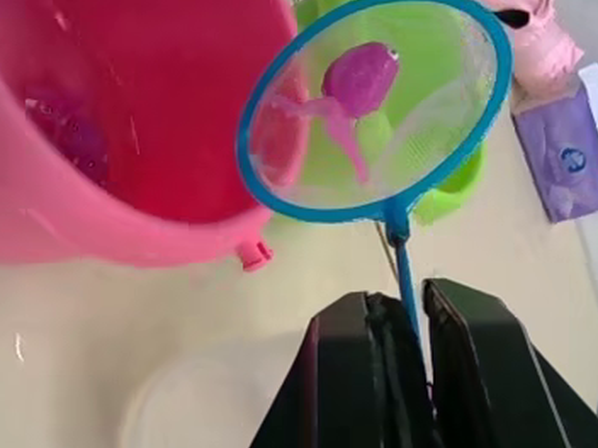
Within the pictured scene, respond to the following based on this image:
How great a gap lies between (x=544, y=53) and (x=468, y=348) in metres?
0.633

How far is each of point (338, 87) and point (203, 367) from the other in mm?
136

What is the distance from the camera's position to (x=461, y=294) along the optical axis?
79 mm

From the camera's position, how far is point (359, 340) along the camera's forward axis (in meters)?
0.073

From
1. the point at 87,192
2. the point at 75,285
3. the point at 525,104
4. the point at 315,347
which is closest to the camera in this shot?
the point at 315,347

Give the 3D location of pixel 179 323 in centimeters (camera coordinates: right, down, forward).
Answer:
(-4.7, 3.9, 26.3)

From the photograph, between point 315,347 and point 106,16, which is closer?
point 315,347

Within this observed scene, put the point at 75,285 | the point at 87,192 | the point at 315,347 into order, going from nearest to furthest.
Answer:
1. the point at 315,347
2. the point at 87,192
3. the point at 75,285

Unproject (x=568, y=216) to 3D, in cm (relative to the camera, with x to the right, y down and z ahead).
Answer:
(28.2, -0.8, 67.9)

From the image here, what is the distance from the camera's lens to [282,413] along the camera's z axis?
66 mm

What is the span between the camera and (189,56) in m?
0.235

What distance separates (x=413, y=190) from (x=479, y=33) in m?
0.047

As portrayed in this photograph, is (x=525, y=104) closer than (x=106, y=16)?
No

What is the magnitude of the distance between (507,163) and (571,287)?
0.188 metres

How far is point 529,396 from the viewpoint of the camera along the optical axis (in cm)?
6.3

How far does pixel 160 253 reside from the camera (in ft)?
0.567

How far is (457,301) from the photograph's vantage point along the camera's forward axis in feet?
0.253

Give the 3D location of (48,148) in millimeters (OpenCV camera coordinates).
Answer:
(-53, -16, 147)

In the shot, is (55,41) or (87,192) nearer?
(87,192)

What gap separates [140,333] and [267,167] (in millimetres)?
107

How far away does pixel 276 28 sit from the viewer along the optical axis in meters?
0.219

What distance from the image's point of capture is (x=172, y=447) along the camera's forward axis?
0.813 ft
